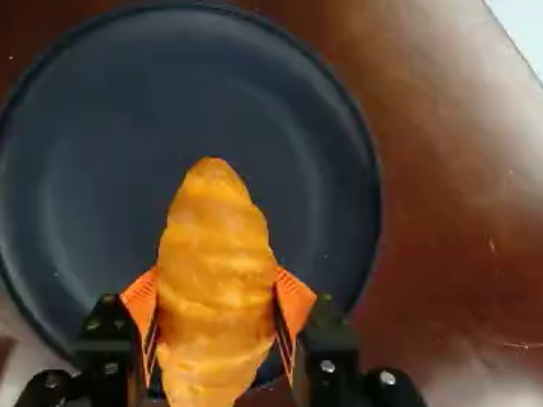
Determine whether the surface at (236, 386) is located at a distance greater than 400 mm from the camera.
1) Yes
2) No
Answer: 2
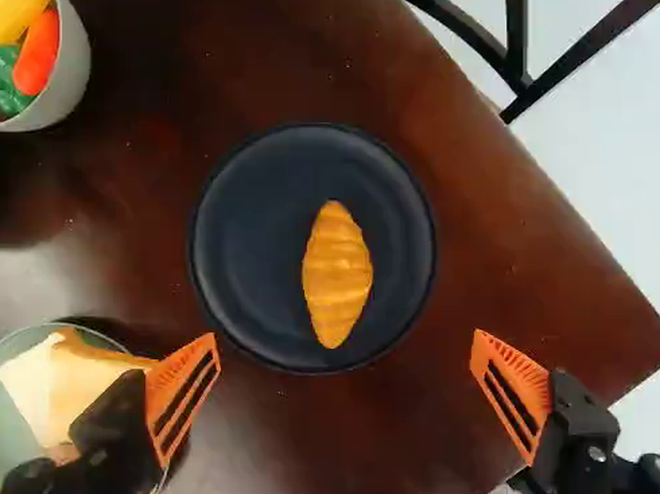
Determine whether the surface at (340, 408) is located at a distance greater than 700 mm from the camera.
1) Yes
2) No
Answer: 2
